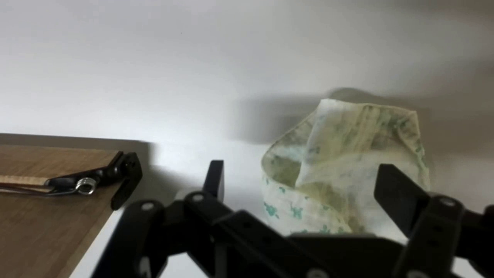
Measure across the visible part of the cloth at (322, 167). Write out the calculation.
Real span ≈ 12.2 cm
Endpoints: (261, 164), (428, 173)
Span in the image = √((428 - 261)² + (173 - 164)²) = 167 px
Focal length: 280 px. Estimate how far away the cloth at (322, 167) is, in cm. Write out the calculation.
Depth = focal length × real span / span in the image = 280 × 12.2 / 167 = 20.5 cm
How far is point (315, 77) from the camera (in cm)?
20.9
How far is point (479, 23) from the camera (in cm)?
19.7
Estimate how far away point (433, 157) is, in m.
0.214
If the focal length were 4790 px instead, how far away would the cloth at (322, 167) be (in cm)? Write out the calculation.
Depth = focal length × real span / span in the image = 4790 × 12.2 / 167 = 349.9 cm
